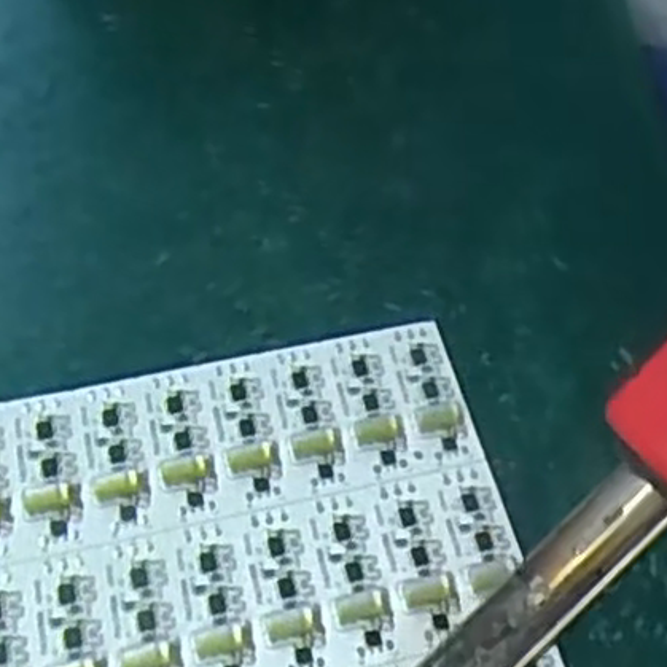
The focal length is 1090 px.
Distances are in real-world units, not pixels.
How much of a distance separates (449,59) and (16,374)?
192 mm

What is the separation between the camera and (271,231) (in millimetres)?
345

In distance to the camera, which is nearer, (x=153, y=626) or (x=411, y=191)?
(x=153, y=626)

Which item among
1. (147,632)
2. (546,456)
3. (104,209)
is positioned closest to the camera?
(147,632)

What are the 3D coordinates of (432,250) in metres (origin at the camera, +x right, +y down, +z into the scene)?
(0.032, -0.027, 0.347)

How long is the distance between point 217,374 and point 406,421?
0.056 meters

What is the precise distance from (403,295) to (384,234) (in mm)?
24

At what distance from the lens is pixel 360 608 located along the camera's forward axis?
0.923 ft

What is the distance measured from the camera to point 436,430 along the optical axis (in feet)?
1.011

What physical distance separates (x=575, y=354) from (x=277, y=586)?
115 millimetres

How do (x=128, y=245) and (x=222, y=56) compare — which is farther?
(x=222, y=56)

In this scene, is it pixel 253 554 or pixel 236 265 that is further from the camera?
pixel 236 265

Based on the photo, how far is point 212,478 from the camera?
0.970ft

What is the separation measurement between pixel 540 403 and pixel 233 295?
0.097m

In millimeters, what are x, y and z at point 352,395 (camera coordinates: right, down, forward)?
(5, 18, 314)

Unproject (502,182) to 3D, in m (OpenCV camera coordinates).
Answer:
(0.057, -0.051, 0.365)

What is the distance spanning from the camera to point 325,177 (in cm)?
35.8

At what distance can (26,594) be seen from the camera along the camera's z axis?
0.905ft

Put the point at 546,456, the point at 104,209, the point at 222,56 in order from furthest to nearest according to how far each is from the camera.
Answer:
the point at 222,56
the point at 104,209
the point at 546,456

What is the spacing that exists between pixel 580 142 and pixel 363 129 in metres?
0.075

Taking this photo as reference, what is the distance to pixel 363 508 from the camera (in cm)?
29.6

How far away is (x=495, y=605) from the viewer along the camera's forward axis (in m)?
0.222

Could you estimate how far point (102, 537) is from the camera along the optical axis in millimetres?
285
